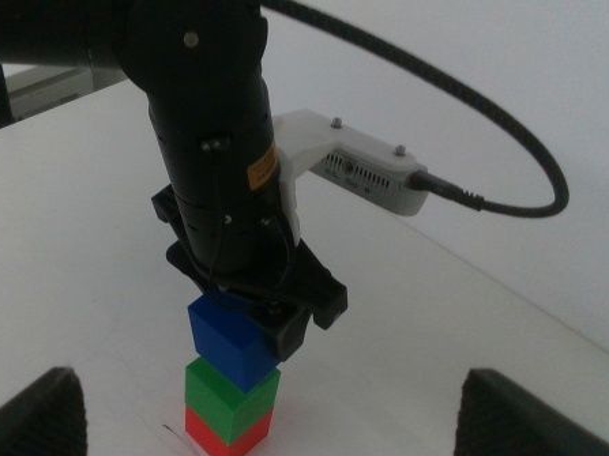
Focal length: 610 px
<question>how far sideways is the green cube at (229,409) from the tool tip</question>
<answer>Left by 14 mm.</answer>
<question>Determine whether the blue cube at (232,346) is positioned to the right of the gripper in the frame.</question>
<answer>No.</answer>
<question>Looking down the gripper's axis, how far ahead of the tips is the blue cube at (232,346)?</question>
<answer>219 mm.</answer>
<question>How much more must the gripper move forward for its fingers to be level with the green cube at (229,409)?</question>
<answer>249 mm.</answer>
